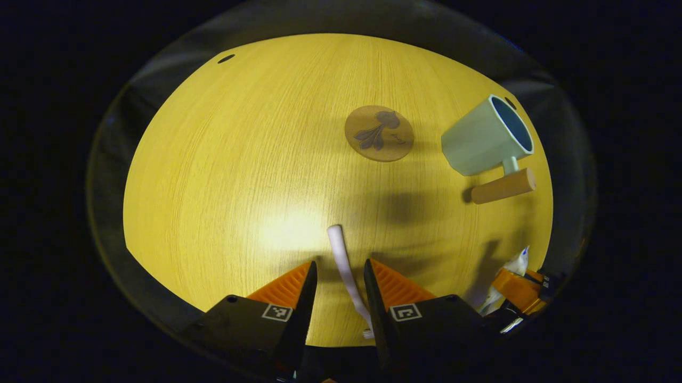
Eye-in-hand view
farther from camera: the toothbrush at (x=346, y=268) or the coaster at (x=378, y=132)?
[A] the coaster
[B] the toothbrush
[A]
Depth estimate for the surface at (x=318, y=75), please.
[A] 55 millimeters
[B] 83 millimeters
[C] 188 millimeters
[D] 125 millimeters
[C]
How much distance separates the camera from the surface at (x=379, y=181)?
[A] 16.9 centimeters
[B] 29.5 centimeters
[A]
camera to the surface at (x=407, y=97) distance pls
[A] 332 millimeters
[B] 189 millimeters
[B]
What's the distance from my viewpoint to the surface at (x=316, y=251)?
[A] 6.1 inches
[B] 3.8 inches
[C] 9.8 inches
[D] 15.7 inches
[A]
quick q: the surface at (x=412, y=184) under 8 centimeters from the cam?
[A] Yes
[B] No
[B]
